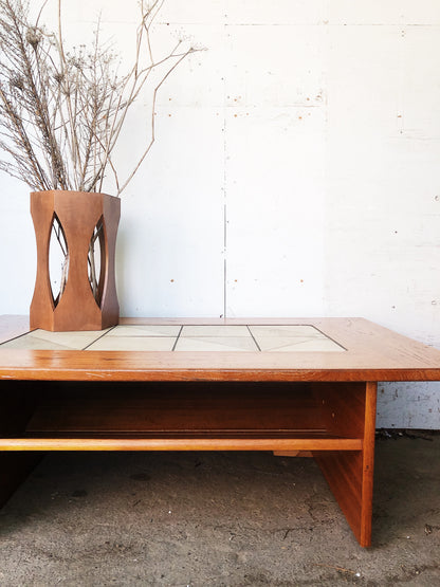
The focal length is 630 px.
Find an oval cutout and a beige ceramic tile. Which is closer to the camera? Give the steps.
Oval cutout: at (57, 260), depth ≈ 191.3 cm
Beige ceramic tile: at (134, 343), depth ≈ 143.7 cm
Compare the depths: 143.7 < 191.3
Closer to the camera: beige ceramic tile
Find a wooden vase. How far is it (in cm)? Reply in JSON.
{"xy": [77, 245], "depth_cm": 153.2}
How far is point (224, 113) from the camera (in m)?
1.876
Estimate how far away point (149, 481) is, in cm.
162.1
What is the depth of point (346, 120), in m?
1.884
